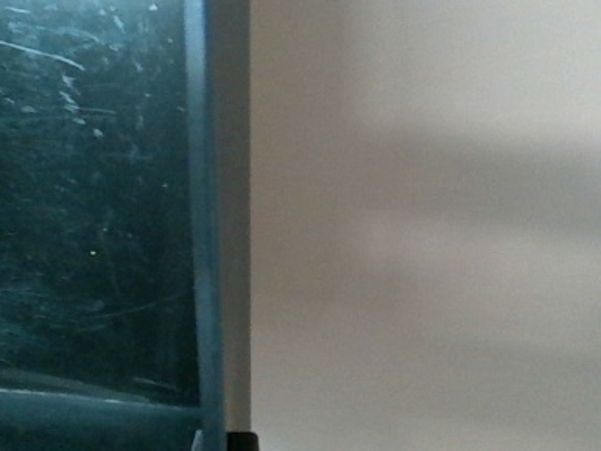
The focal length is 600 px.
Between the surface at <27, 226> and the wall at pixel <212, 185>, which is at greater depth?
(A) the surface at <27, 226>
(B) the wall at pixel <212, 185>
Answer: (A)
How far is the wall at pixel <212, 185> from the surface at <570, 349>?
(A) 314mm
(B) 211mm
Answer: (B)
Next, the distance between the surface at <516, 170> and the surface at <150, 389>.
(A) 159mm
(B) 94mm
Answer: (A)
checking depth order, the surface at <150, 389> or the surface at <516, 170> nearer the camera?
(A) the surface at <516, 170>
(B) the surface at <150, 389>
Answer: (B)
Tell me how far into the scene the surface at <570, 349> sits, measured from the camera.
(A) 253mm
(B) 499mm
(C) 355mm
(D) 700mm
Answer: (A)
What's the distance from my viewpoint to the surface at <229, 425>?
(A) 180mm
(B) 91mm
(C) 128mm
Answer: (C)
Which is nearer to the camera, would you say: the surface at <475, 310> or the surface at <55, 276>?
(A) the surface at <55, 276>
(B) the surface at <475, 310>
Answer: (A)
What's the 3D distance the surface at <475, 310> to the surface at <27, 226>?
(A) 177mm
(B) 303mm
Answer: (A)
